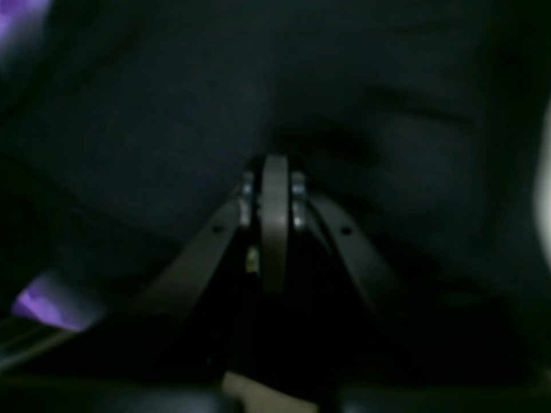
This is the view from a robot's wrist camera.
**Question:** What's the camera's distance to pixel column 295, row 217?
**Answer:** 10 cm

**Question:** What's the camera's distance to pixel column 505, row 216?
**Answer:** 11 cm

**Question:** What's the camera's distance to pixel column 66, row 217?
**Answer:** 17 cm

